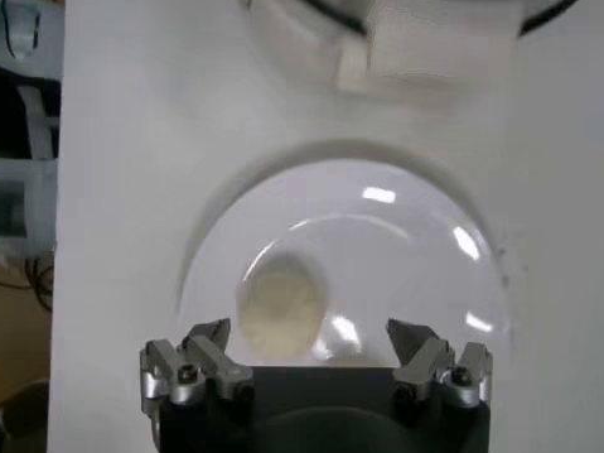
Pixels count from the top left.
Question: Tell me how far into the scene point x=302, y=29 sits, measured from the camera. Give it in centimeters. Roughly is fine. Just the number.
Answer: 39

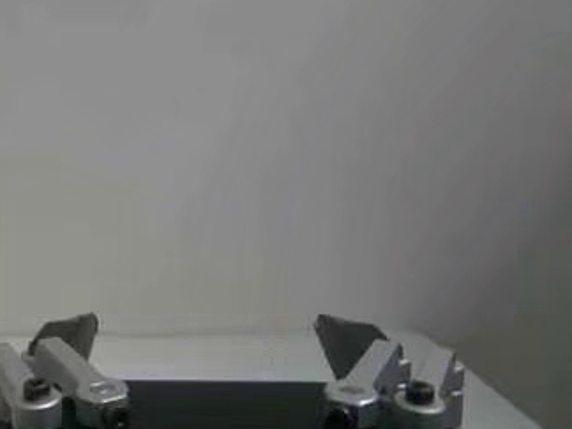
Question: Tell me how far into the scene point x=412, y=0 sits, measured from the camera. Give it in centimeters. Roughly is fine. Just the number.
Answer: 63

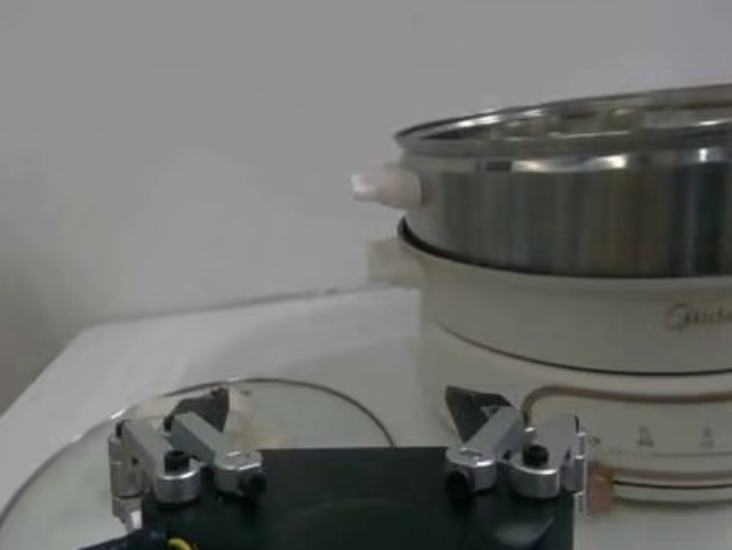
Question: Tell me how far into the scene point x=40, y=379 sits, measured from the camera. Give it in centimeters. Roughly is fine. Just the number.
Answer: 57

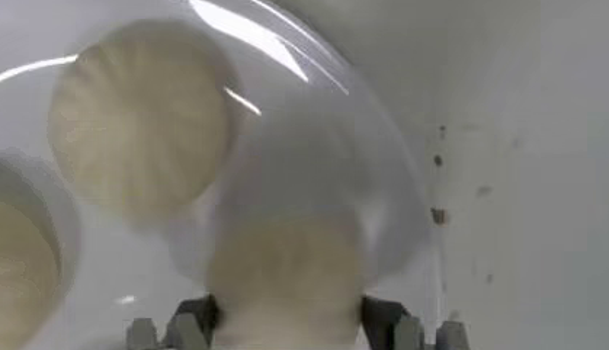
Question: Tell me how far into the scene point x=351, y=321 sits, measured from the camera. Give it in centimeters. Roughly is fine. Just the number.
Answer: 23

